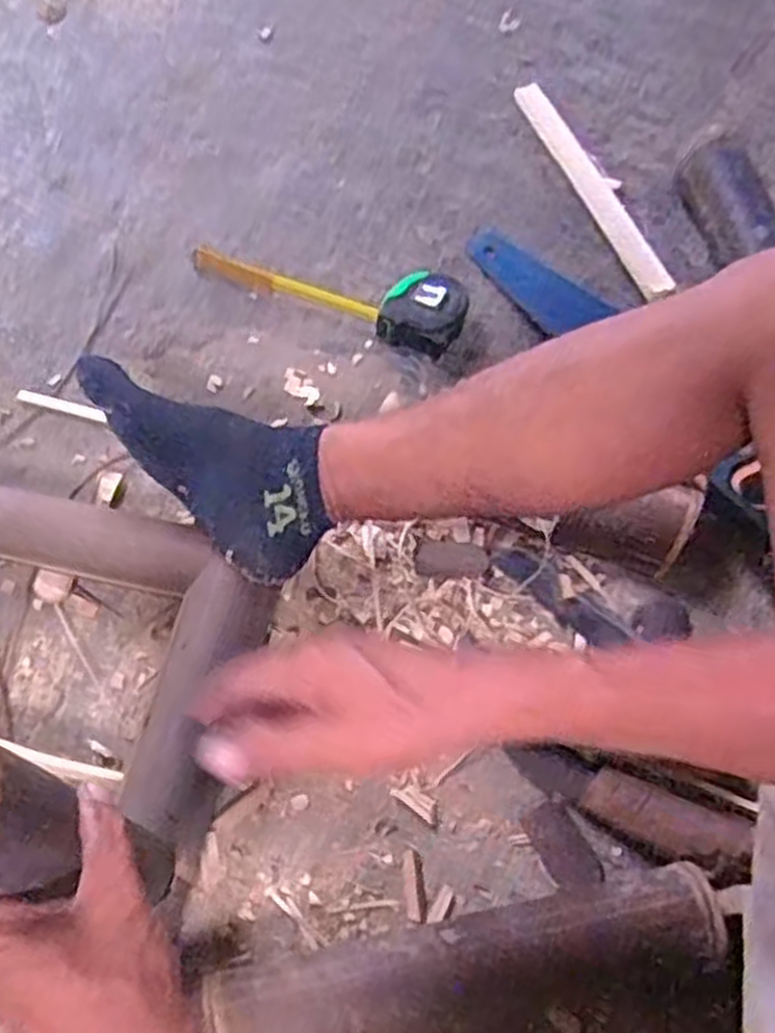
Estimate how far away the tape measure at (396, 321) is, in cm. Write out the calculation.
Edge pixels: (196, 249), (463, 330)
True span: about 28.4 cm
Apparent span = sqrt((463 - 196)^2 + (330 - 249)^2) = 279 px
Focal length: about 840 px
Depth = focal length * true span / apparent span = 840 * 28.4 / 279 = 85.5 cm
